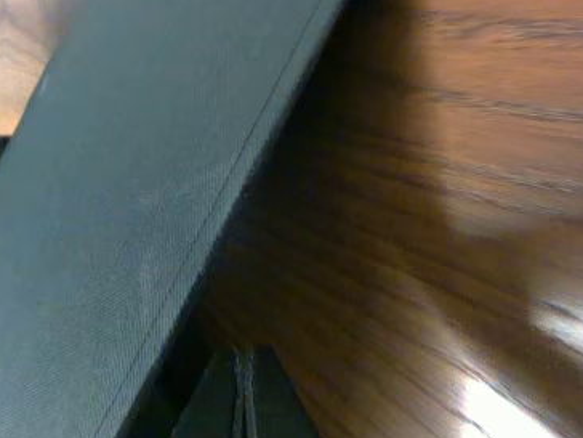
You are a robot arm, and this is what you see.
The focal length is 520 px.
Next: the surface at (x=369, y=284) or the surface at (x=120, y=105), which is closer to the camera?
The surface at (x=369, y=284) is nearer.

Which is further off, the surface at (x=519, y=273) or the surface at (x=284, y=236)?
The surface at (x=284, y=236) sits farther back.

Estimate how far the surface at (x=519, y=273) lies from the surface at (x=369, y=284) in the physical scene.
Close to 1.3 inches.

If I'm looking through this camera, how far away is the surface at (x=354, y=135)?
That's 4.4 inches.

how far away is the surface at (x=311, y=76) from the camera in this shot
Roughly 4.8 inches from the viewpoint.

